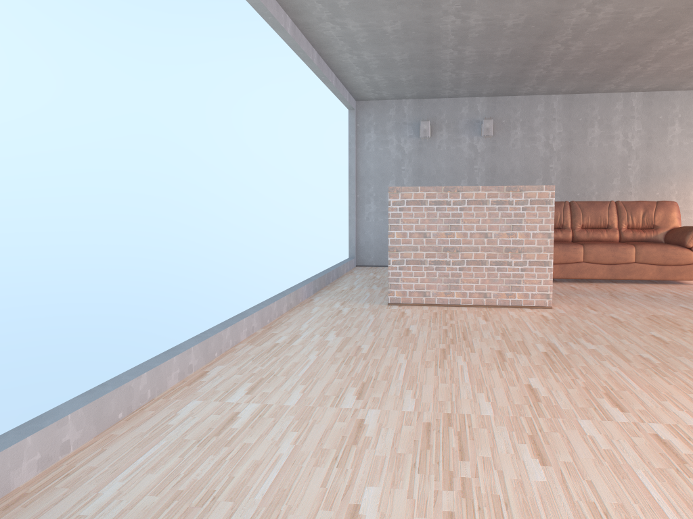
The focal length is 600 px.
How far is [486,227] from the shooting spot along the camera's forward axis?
5.19 meters

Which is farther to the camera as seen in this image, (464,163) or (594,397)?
(464,163)

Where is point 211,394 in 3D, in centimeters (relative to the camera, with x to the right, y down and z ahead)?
(-63, 63, 278)

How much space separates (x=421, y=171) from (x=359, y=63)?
8.35ft

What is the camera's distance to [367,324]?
4.47 metres

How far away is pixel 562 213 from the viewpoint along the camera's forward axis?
7.60 meters

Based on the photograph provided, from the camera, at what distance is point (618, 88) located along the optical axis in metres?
8.06

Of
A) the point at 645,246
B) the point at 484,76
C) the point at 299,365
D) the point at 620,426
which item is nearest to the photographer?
the point at 620,426

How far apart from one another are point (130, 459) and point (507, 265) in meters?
3.85

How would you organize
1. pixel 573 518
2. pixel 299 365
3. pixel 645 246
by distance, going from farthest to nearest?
pixel 645 246 > pixel 299 365 > pixel 573 518

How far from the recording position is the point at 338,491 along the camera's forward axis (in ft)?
5.96

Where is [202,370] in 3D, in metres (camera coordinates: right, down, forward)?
(-0.77, 0.59, 3.20)

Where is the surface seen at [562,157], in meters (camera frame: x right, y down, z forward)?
(3.07, -1.44, 8.51)

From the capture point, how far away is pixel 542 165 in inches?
337

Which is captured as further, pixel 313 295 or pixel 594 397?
pixel 313 295

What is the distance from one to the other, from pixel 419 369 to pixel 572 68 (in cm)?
513

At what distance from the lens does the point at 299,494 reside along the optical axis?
1.80 metres

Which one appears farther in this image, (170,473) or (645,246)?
(645,246)

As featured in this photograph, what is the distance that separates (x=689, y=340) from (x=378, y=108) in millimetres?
5936

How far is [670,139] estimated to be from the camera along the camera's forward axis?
8.27 m

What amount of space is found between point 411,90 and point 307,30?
9.89 ft

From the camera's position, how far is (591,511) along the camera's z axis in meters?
1.69

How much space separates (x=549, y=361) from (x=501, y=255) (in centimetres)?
193
